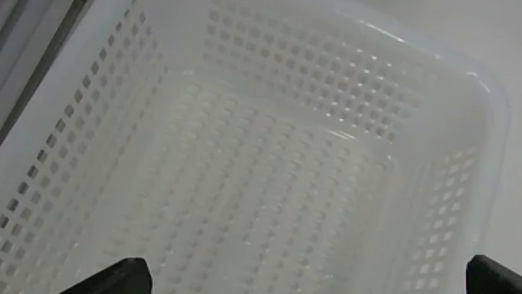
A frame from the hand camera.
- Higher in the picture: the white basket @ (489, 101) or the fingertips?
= the white basket @ (489, 101)
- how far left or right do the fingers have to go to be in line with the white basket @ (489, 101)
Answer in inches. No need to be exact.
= 5 right
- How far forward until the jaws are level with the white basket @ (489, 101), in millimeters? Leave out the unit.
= 196
